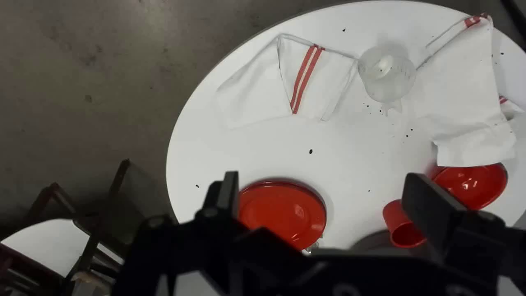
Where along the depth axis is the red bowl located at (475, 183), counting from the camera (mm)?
670 millimeters
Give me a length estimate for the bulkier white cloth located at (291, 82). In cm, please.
26.2 centimeters
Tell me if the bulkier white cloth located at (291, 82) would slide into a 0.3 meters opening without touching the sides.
yep
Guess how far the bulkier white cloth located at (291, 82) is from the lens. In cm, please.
59.6 centimeters
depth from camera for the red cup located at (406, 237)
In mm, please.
729 millimeters
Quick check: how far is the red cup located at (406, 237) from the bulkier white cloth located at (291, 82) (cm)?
46.9 centimeters
